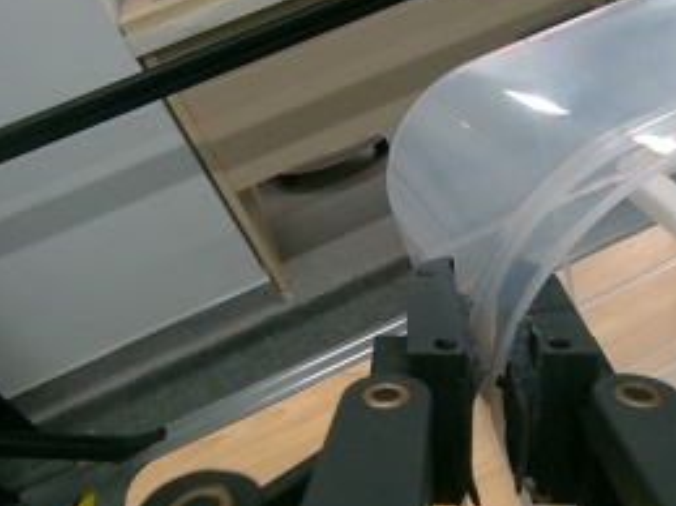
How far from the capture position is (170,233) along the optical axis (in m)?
1.384

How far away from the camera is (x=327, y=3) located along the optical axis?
0.914m

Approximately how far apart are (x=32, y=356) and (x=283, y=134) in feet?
2.649

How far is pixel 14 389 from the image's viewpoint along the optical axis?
150.2 centimetres

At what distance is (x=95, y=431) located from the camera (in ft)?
4.711

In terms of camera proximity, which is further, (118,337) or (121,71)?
(118,337)

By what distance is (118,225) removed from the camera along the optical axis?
134.2cm

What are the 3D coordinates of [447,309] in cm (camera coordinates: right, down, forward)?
(1.8, 0.9, 9.1)

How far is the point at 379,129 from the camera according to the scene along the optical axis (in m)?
1.409

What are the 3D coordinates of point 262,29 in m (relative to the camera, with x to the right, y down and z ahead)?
(-0.113, -0.345, 0.912)

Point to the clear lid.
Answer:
(596,131)

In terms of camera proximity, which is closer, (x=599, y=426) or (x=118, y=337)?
(x=599, y=426)

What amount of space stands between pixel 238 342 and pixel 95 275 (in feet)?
1.205

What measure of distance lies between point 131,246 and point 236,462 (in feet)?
3.415

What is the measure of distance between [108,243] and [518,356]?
1384mm

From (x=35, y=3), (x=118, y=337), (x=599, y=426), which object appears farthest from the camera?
(x=118, y=337)

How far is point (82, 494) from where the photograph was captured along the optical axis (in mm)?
1281

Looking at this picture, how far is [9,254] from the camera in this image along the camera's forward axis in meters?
1.318
